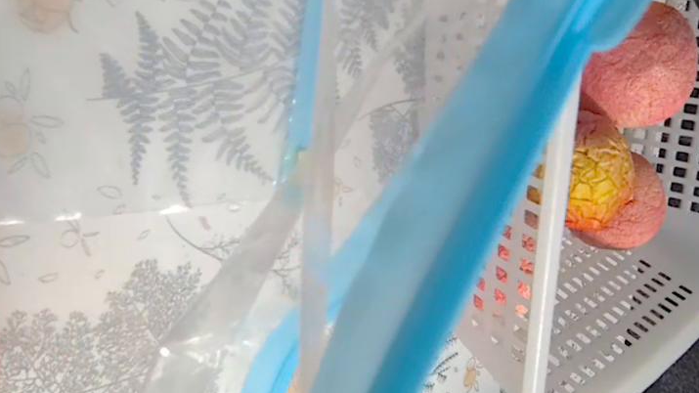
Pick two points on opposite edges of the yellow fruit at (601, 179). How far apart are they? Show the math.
True size: about 5.9 cm
Endpoints: (595, 229), (609, 121)
Size in the image = sqrt((609 - 595)^2 + (229 - 121)^2) = 109 px
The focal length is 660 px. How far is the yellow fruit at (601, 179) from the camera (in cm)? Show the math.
Depth = focal length * true size / size in the image = 660 * 5.9 / 109 = 35.7 cm
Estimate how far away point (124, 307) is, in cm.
26.3
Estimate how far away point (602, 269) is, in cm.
42.9
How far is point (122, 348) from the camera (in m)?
0.267
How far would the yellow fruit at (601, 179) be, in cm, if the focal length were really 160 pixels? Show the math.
Depth = focal length * true size / size in the image = 160 * 5.9 / 109 = 8.7 cm
